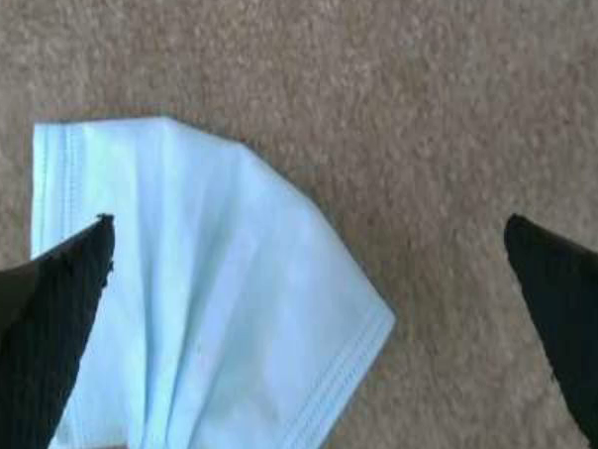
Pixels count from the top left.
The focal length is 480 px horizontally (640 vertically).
Please report the distance between the lens and pixel (55, 316). I need it in centimetres. Roughly is fine. 10cm
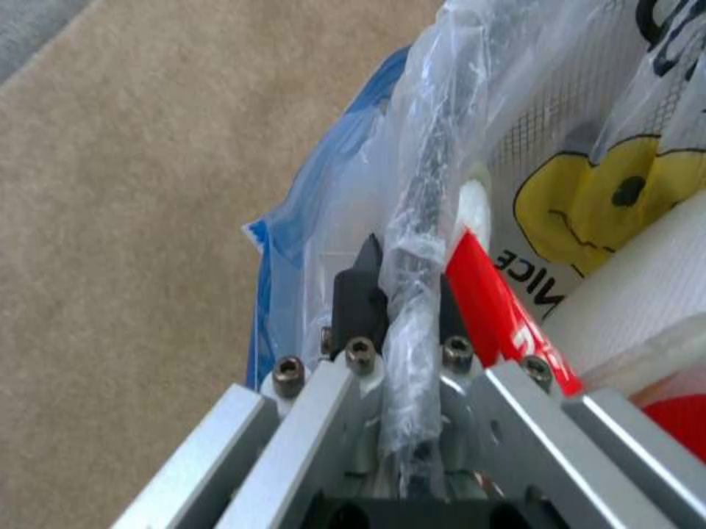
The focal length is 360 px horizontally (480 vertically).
Please report the distance between the lens and pixel (537, 114). I need it in centimetres. Roughly is fine. 16cm
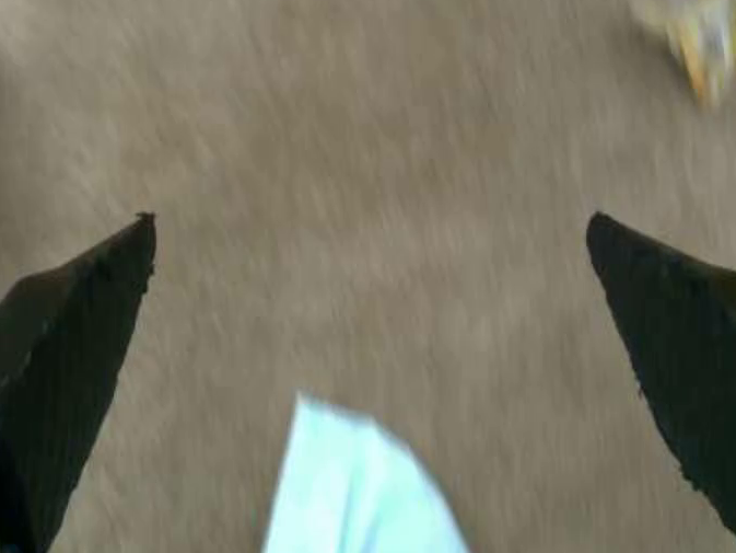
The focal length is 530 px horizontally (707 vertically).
Please report the distance between the lens and the pale blue tissue located at (363, 500). I need it in centimetres. Roughly is fine. 32cm
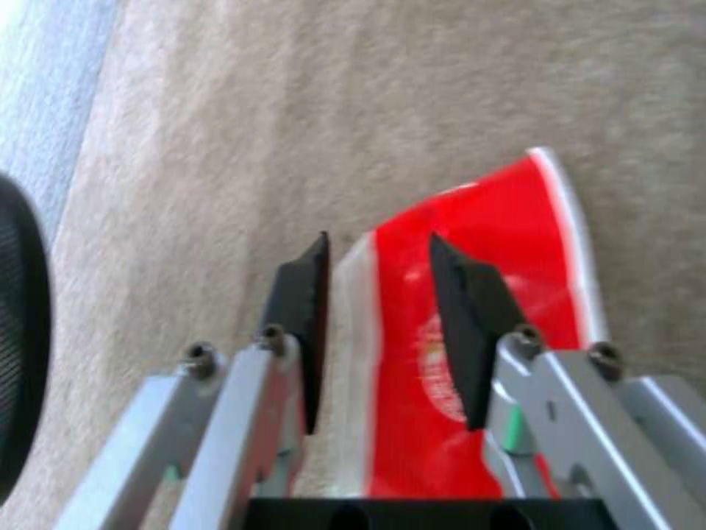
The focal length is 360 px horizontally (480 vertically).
Please report the distance between the lens and pixel (215, 336). I need it in centimetres. Roughly is fine. 30cm
